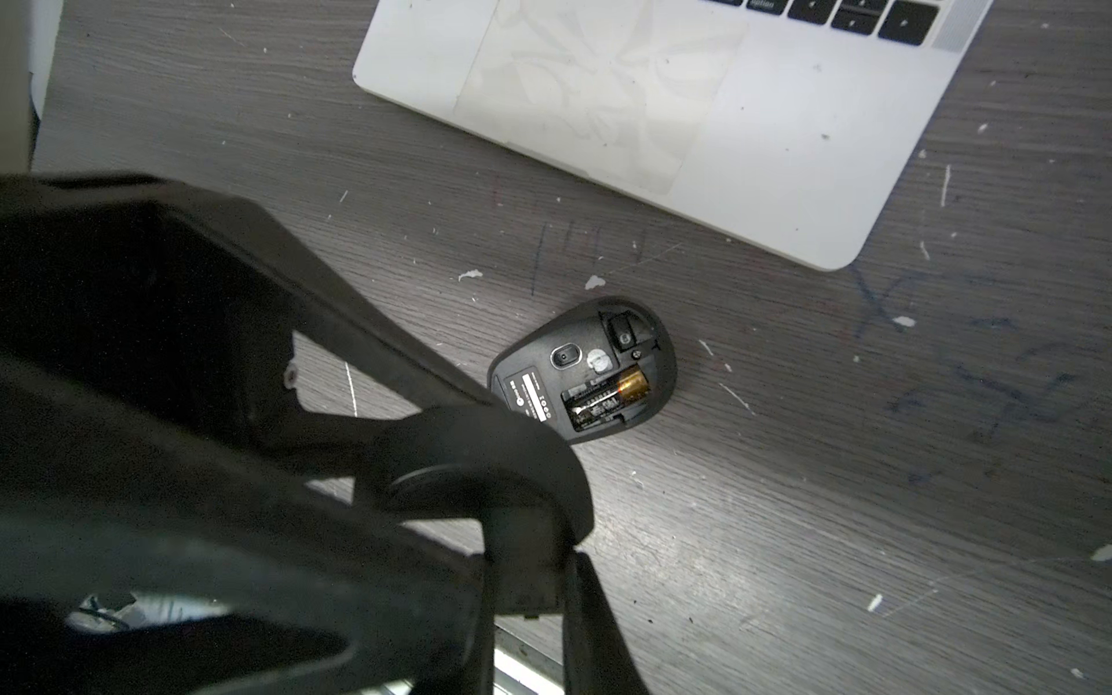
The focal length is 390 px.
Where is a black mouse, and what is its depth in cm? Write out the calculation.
Position in the image: (581, 370)
Endpoints: (553, 319), (623, 431)
Span in the image = √((623 - 553)² + (431 - 319)²) = 132 px
Physical span ≈ 6.0 cm
Depth = focal length · physical span / span in the image = 390 · 6.0 / 132 = 17.7 cm
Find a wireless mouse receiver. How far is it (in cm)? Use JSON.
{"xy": [621, 333], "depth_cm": 17.8}
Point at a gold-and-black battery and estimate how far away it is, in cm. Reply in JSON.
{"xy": [607, 395], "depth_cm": 18.2}
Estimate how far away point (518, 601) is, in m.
0.078
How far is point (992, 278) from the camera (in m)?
0.164
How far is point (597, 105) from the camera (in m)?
0.211
